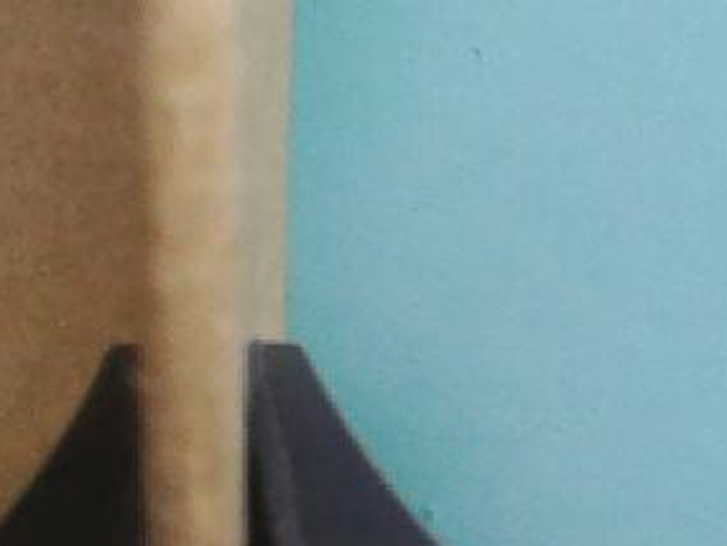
The spot at pixel (455, 172) lies at roughly 47.4 centimetres from the camera.
Looking through the camera, the spot at pixel (335, 205) is about 47.4 centimetres away.
The spot at pixel (335, 205) and the spot at pixel (317, 304) sit about 3.8 centimetres from each other.
The direct distance between the spot at pixel (608, 276) and the spot at pixel (720, 419) works out to 5.7 centimetres.
By my estimate, the spot at pixel (582, 256) is 46.3 centimetres from the camera.
The camera sees the spot at pixel (485, 82) at a depth of 48.3 centimetres.
